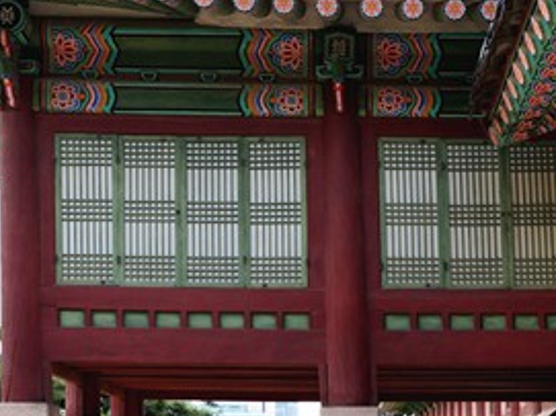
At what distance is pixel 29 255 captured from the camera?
50.1 ft

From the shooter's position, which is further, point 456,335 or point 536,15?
point 456,335

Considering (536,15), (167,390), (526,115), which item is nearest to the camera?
(536,15)

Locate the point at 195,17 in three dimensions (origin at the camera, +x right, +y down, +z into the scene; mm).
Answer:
(-707, -1645, 14573)

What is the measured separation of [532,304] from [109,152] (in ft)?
13.6

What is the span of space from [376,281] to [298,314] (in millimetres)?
775

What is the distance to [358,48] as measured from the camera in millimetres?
15429

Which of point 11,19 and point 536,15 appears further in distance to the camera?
point 11,19

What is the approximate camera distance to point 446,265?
1549cm

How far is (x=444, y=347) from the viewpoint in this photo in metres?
15.4

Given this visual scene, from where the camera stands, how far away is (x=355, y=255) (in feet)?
50.1

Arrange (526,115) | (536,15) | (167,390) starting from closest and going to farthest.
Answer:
(536,15) → (526,115) → (167,390)

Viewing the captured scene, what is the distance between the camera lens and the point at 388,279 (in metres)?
15.4

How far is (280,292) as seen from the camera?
15414 millimetres

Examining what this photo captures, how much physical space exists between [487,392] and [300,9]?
930 cm

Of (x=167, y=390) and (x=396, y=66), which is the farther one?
(x=167, y=390)

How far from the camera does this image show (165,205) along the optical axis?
15538mm

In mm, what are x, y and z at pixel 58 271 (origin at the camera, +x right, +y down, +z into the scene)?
(-1999, 580, 15385)

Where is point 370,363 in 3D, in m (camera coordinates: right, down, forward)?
(0.84, 1.42, 15.29)

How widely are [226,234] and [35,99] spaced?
214 cm

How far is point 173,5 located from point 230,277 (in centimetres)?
271

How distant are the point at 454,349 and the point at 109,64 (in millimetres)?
4114

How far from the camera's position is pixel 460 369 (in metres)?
16.6
